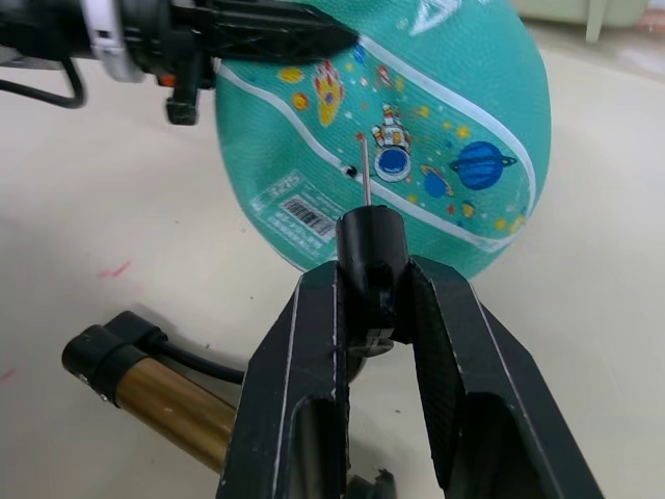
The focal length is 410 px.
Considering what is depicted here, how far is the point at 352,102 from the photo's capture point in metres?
0.202

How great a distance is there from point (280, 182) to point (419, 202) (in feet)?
0.235

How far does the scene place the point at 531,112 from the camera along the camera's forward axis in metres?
0.173

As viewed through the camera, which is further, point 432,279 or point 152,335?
point 152,335

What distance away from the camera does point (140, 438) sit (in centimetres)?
21.8

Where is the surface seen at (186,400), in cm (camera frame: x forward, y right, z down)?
(21.1, -7.5, 8.1)

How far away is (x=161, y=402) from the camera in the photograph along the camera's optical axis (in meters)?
0.209

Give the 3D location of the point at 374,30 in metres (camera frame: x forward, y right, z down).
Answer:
(0.192, 0.021, -0.102)

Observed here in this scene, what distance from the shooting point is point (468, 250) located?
0.182m

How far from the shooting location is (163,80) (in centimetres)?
19.9

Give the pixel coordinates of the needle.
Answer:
(365, 182)

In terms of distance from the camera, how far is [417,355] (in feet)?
0.287

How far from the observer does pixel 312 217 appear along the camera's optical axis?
0.205 metres

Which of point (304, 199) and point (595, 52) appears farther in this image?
point (595, 52)

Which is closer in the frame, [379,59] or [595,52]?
[379,59]

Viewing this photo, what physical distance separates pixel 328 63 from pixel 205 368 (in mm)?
177

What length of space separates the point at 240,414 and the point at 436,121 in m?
0.157

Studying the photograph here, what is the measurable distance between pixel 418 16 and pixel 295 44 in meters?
0.058

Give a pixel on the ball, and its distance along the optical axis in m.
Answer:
[416,114], 0.186 m
